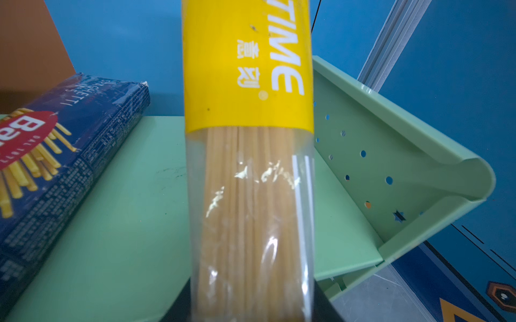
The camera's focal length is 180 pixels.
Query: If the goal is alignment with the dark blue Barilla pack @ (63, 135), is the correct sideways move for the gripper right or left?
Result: left
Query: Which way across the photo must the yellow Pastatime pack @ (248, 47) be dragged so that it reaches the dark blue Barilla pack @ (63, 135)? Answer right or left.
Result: left
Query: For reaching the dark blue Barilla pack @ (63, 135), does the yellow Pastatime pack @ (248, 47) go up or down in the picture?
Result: down
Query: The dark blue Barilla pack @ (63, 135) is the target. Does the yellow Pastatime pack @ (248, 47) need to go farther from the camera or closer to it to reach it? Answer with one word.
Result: farther
